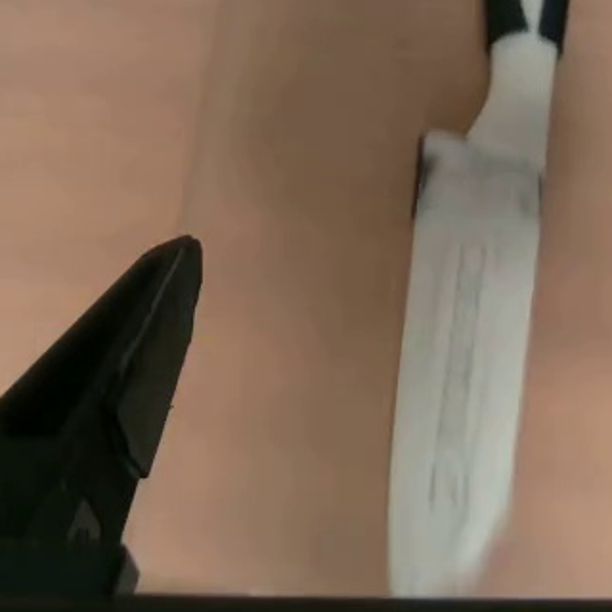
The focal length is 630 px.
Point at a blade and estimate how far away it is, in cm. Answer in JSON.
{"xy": [463, 364], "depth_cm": 20.6}
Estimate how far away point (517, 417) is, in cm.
20.7
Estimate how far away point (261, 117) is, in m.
0.230
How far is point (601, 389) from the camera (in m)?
0.214
